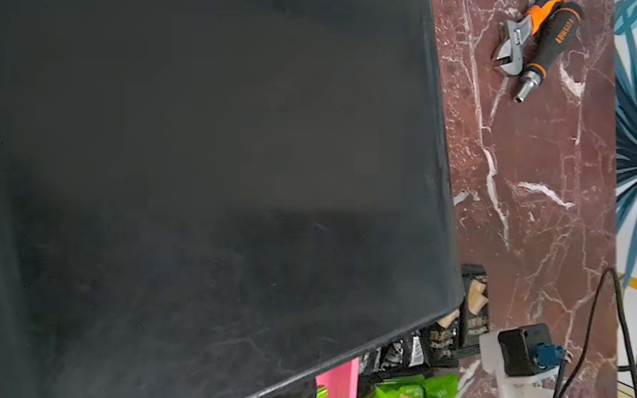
Question: From the camera, how far is the point at 452,34 in millimetres? Just the number.
Answer: 488

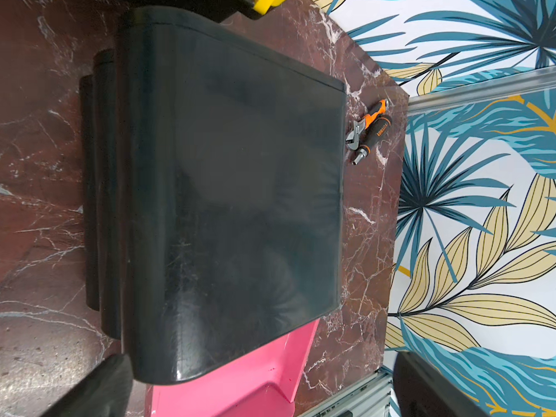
Question: From the camera, how far is the point at 545,30 in millimetres? Just the number.
Answer: 537

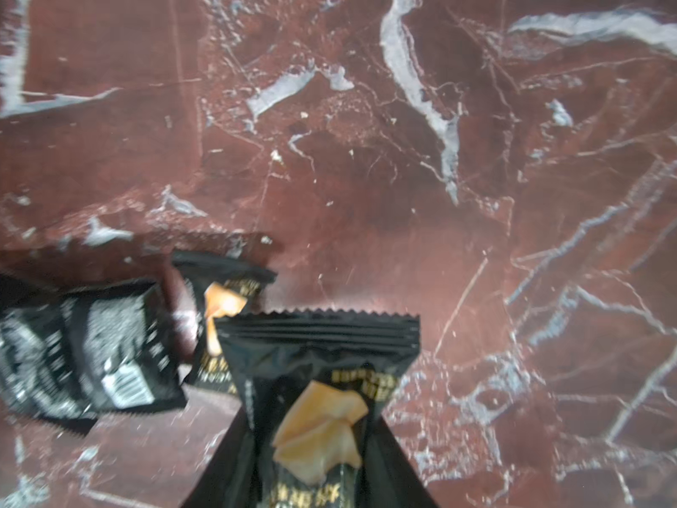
Question: From the camera, how far is the point at 370,261 in millimetres? Just the number.
Answer: 158

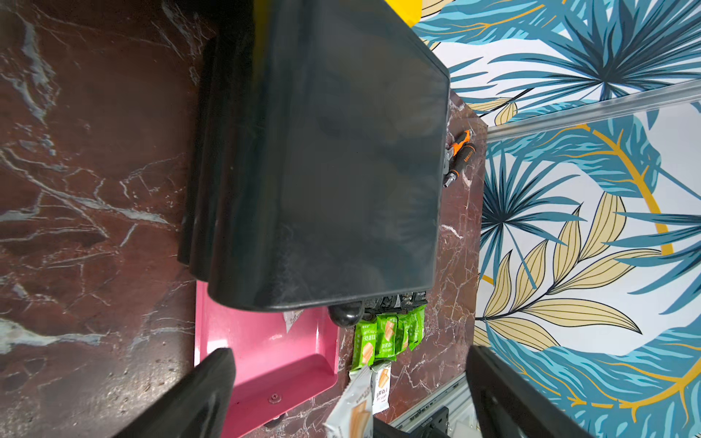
Question: From the camera, how far is the point at 366,145 in millimetres? Just the number.
Answer: 166

